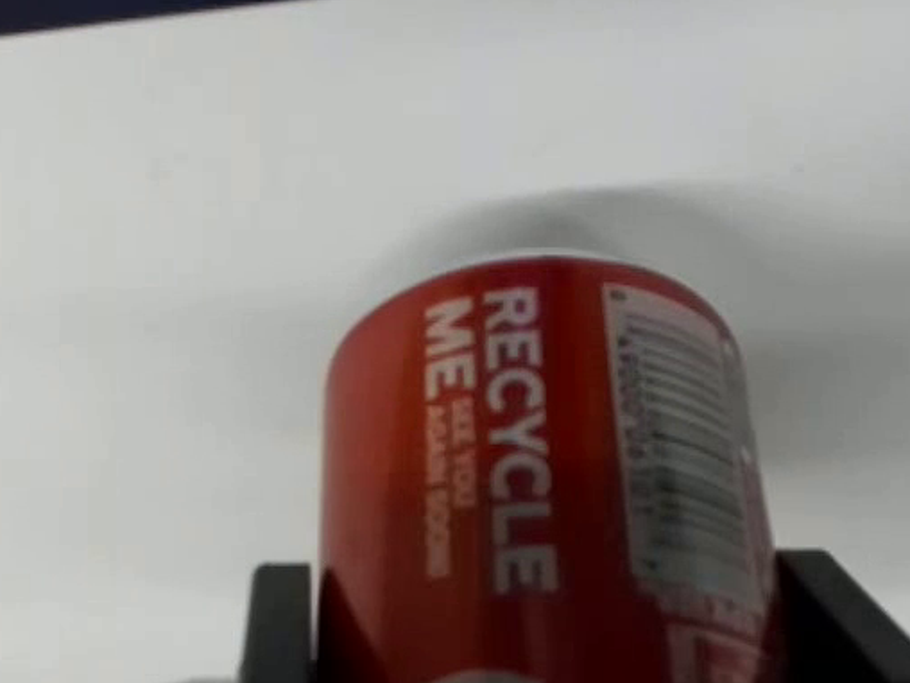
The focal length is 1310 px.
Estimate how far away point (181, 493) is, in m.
0.27
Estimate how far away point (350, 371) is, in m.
0.17
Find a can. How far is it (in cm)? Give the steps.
Position in the image: (541, 447)
Opposite edges: (318, 617), (774, 568)
Span in the image = √((774 − 318)² + (617 − 568)²) = 459 px
Actual span ≈ 5.2 cm
Distance from the camera = focal length × actual span / span in the image = 1310 × 5.2 / 459 = 14.8 cm
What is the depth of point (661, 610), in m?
0.14
